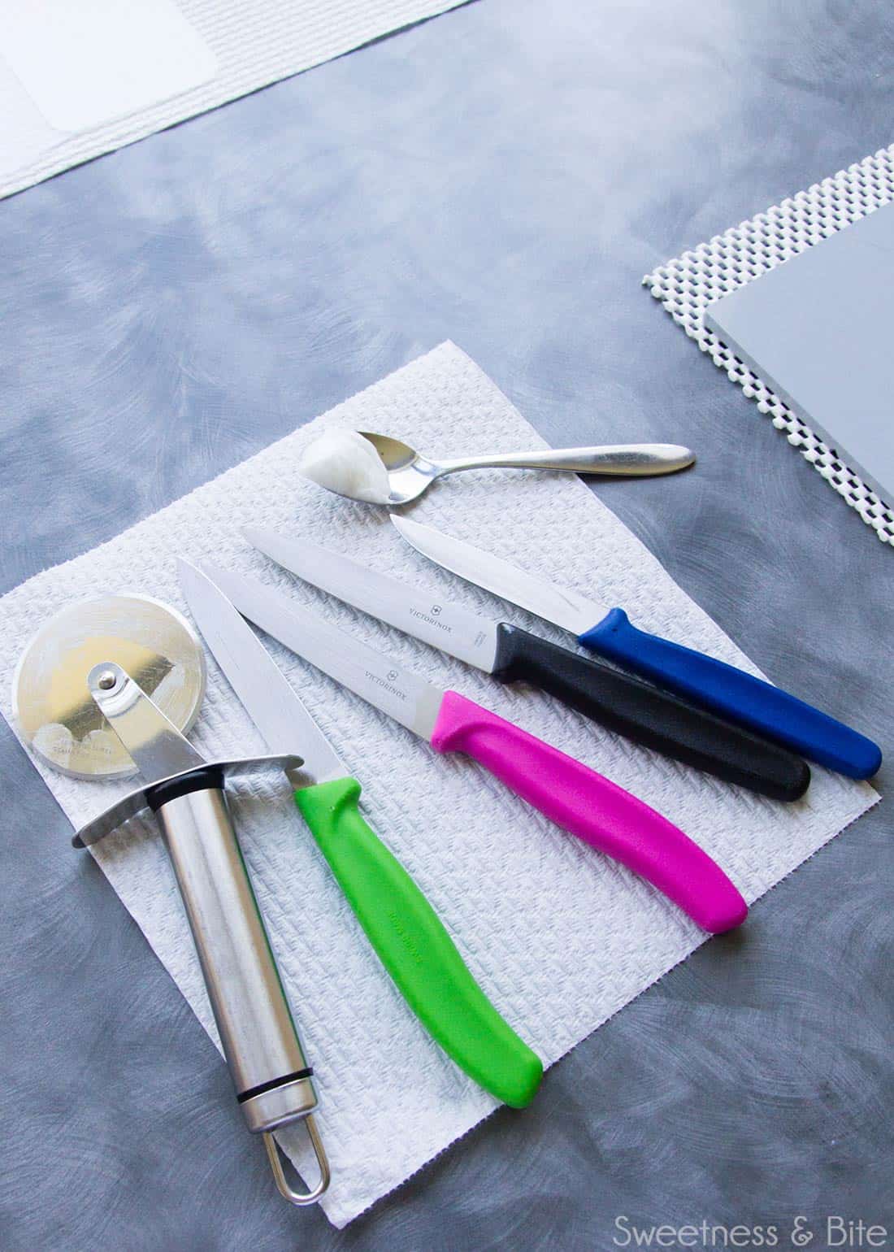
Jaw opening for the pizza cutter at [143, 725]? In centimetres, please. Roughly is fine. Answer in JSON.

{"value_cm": 7}

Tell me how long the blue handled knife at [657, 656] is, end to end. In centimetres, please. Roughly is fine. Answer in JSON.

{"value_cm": 17}

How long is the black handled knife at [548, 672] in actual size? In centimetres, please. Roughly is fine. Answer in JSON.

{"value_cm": 19}

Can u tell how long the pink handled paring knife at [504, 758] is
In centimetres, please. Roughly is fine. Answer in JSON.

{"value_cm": 19}

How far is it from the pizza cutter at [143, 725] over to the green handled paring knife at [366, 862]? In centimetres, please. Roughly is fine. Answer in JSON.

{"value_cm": 8}

